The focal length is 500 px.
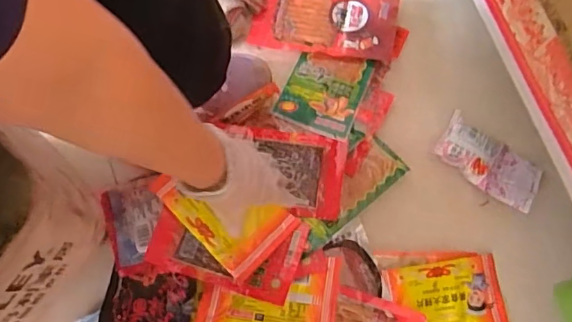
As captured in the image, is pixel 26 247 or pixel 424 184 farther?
pixel 424 184

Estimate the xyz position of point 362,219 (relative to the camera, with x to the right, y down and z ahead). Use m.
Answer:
(0.097, 0.075, 0.640)

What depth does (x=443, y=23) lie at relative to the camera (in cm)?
72.8

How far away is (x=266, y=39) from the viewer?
0.699m

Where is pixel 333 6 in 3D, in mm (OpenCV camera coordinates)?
(67, -219, 710)

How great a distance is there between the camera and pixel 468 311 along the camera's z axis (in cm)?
62.3

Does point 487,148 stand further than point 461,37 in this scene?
No

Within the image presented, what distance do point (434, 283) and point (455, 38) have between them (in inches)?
13.67

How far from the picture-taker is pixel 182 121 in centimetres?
36.2

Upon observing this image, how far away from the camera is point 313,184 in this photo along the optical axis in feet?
2.097

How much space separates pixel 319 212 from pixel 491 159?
9.23 inches

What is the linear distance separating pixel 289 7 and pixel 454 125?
0.917ft

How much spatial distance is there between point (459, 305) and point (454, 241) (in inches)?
3.16

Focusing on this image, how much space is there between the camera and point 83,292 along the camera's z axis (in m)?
0.641

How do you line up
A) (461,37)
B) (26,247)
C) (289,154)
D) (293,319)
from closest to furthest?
1. (26,247)
2. (293,319)
3. (289,154)
4. (461,37)

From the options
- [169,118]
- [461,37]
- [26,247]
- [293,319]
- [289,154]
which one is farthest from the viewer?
[461,37]

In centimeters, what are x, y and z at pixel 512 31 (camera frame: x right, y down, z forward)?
(23.6, -13.5, 52.2)

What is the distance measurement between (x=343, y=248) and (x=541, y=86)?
293mm

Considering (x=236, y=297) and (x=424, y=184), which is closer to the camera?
(x=236, y=297)

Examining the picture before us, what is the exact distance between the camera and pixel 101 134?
1.023 ft

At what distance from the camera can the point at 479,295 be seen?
0.628 metres

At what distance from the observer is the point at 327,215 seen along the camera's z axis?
2.073 ft

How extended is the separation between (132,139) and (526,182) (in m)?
0.519
